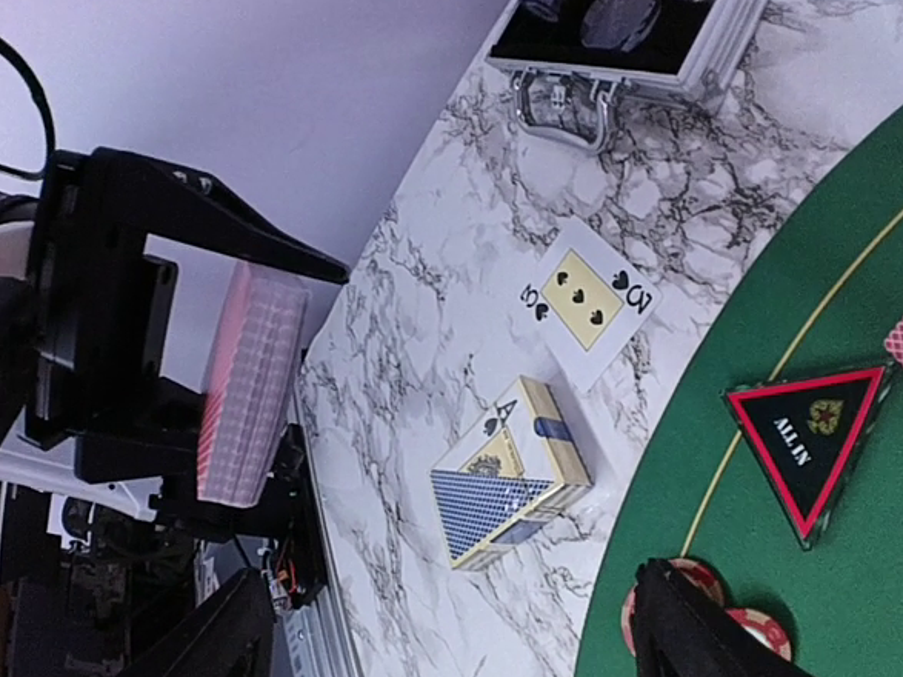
Which way is the dark triangular marker from the gripper, left or right?
[A] left
[B] right
B
How much lateral travel brings the tool tip in line with the card seen at 586,296?
[A] 7.1 cm left
[B] 7.1 cm right
B
what's the forward distance to the dark triangular marker from the fingertips along the gripper's axis
[A] 2.7 cm
[B] 12.1 cm
[C] 1.3 cm
[D] 5.8 cm
D
